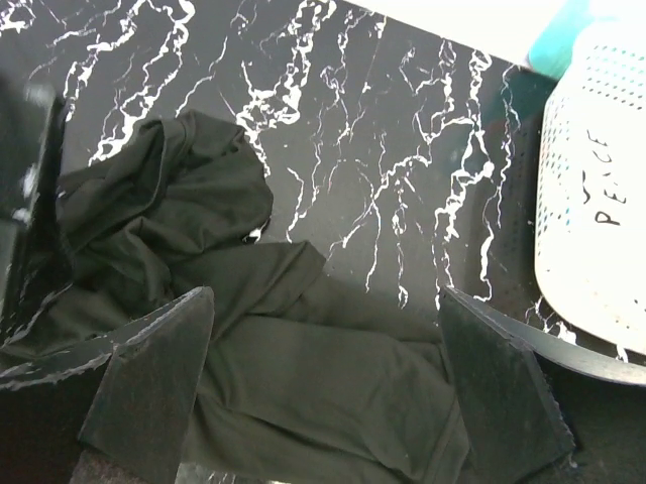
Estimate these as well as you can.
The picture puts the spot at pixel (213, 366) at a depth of 268 millimetres.
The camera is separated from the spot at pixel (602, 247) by 383 millimetres.
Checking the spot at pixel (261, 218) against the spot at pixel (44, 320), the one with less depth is the spot at pixel (44, 320).
